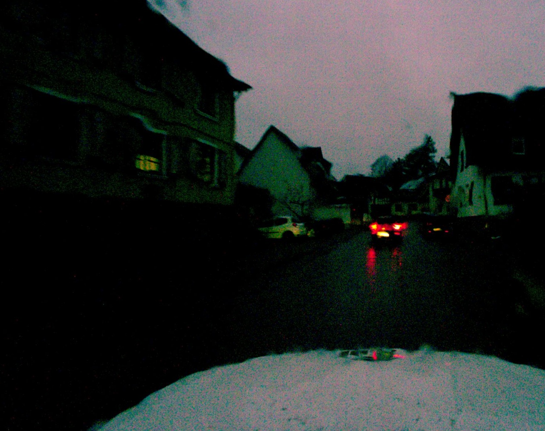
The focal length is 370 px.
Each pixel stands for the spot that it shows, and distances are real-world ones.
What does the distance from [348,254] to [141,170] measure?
7.39m

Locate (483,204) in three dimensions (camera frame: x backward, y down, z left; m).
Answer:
(-20.57, -0.65, -12.85)

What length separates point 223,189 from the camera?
17.2 m

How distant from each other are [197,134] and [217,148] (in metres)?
1.41

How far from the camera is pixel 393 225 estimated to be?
17.9 metres

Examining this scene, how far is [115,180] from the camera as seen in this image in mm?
12120

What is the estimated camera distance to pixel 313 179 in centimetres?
3416

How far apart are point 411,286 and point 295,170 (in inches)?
1100

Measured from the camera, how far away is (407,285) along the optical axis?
24.5 feet

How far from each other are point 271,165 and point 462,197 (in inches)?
690

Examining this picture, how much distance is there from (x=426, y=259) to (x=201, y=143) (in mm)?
9925

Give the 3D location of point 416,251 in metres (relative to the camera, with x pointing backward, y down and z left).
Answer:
(-13.89, 1.45, -5.67)

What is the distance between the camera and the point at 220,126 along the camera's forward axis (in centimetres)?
1708

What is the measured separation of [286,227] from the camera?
2147cm

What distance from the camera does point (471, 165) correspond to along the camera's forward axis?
2280cm

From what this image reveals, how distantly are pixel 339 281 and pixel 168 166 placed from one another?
8.26 meters

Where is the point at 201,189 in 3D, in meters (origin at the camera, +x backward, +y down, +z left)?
(-15.85, -1.01, 2.74)

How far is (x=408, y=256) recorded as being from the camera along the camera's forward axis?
12.2m
